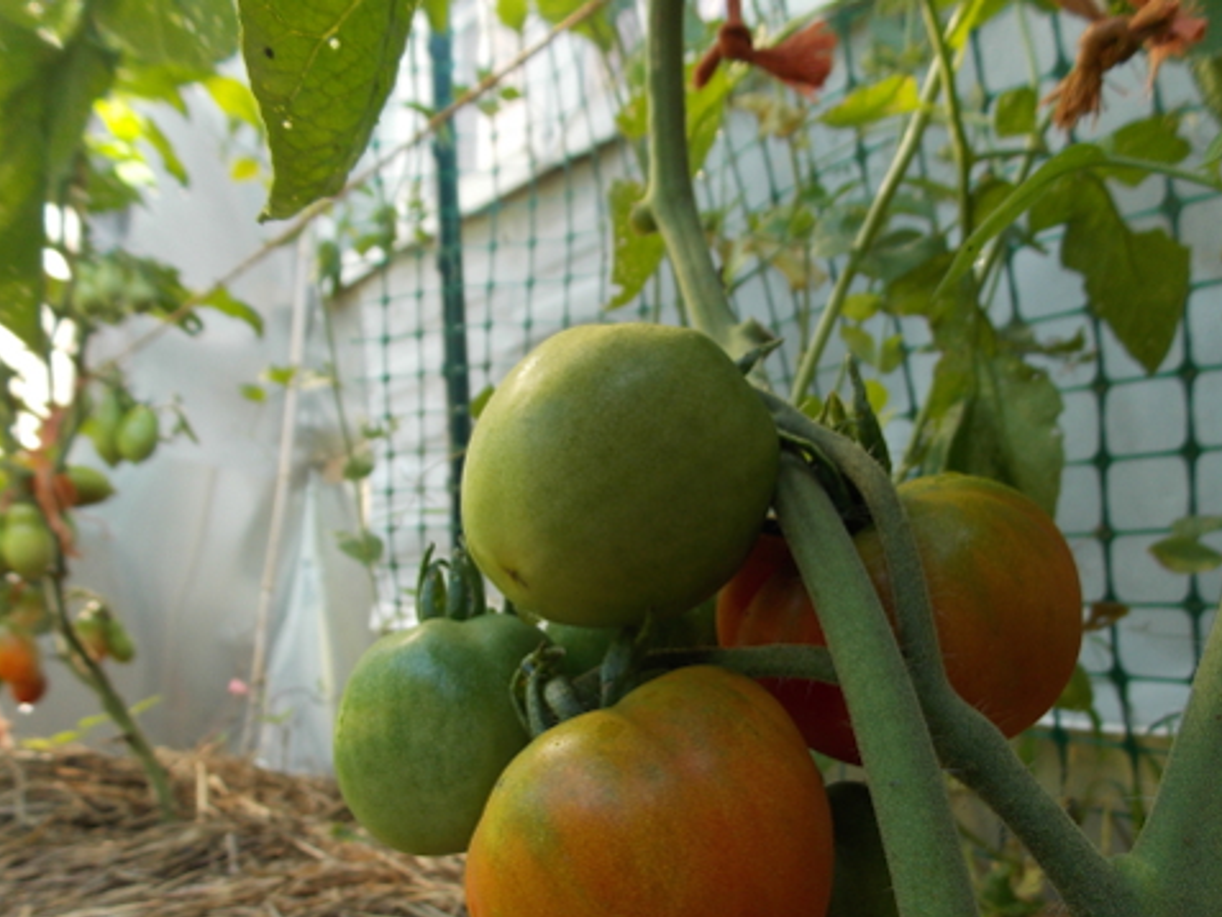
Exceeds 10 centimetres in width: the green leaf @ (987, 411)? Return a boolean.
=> False
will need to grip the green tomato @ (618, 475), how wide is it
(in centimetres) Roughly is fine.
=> 6 centimetres
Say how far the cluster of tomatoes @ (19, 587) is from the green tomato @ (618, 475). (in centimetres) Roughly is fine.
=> 82 centimetres
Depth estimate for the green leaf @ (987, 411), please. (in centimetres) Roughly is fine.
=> 42 centimetres
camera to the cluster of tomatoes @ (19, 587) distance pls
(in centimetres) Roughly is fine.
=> 89 centimetres
